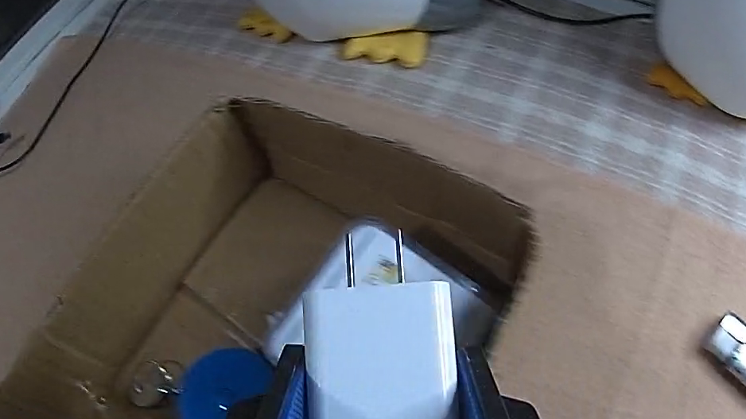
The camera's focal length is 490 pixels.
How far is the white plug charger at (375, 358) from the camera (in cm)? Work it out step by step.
Physical size ≈ 3.3 cm
Edges: (306, 362), (455, 355)
Apparent size = √((455 - 306)² + (362 - 355)²) = 149 px
Depth = focal length · physical size / apparent size = 490 · 3.3 / 149 = 10.9 cm
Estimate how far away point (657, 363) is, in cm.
19.1
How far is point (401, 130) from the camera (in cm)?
28.0
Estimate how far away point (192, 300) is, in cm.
24.5
